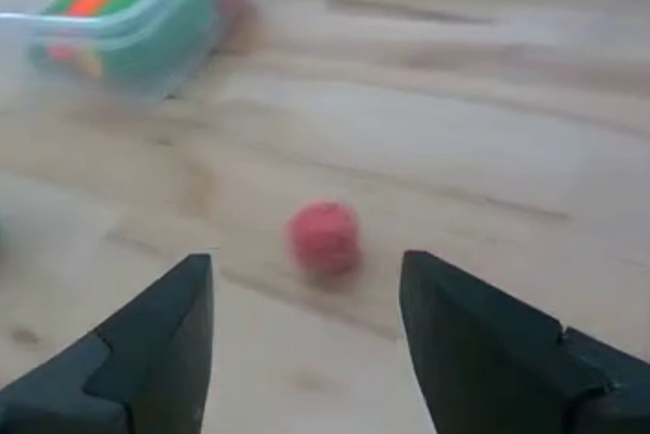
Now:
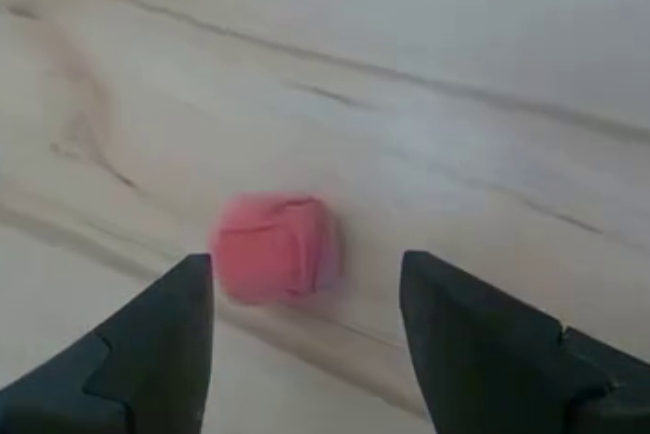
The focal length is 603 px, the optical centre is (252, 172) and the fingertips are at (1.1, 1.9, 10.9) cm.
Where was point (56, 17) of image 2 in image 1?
[185, 146]
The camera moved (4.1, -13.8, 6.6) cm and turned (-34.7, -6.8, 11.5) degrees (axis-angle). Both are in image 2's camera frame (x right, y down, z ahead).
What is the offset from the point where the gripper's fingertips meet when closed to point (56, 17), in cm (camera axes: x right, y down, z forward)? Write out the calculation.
Match in image 1: (185, 146)
Lens distortion: small
Without the rotation = (185, 146) rotated by (34.7, 6.8, -11.5) degrees = (203, -269)
Shift in y = -269 - 17 = -286 px
Pixels from centre = -269 - 172 = -441 px
Depth = (focal length × move down - pixels from centre × move ahead) / shift = (603 × (-13.8) - (-441) × 6.6) / (-286) = (-8321.4 - (-2910.6)) / (-286) = -5410.8 / (-286) = 18.9 cm
Right of the camera = (x - centre x) × depth / focal length = (56 - 252) × 18.9 / 603 = -6.1 cm
Down from the camera = (y - centre y) × depth / focal length = (17 - 172) × 18.9 / 603 = -4.9 cm
Offset = (right, down, depth) - fingertips = (-6.1, -4.9, 18.9) - (1.1, 1.9, 10.9) = (-7.2, -6.8, 8.0) cm
Between the fingers? no
